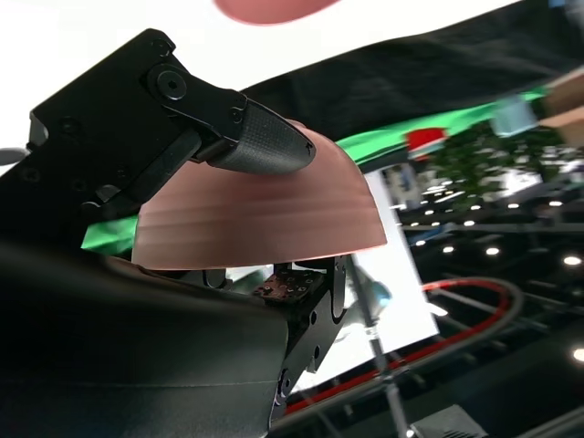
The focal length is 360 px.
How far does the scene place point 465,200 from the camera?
4.384 m

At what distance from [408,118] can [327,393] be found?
10.868 feet

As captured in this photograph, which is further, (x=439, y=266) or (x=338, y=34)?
(x=439, y=266)

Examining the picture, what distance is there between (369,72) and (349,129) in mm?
132

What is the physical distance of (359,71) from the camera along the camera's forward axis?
786 millimetres

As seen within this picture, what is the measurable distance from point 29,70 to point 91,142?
311mm

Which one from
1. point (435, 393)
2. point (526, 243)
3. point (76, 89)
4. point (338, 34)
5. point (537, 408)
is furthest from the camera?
point (526, 243)

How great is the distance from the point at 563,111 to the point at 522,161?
2.376 metres

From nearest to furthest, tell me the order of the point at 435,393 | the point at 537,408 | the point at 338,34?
the point at 338,34 → the point at 537,408 → the point at 435,393

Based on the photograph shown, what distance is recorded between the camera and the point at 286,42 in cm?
42.9

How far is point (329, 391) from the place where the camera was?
3526mm

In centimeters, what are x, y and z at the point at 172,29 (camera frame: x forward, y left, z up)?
(31.6, 10.8, 17.0)

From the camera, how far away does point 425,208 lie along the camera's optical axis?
180.95 inches

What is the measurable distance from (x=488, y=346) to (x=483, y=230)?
1.558 metres

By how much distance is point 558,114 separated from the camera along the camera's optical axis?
70.52 inches

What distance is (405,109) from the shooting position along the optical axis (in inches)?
32.26

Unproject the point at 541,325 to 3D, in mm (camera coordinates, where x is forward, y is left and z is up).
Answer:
(3811, -2649, -1112)

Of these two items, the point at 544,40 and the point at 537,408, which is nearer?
the point at 544,40

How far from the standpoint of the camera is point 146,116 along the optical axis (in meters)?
0.076

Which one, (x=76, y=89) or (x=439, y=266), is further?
(x=439, y=266)

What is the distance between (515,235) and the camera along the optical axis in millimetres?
4573

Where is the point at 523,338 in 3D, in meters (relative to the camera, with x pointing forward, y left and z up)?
(3.798, -2.443, -1.254)

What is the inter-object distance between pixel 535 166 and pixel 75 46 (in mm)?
4556
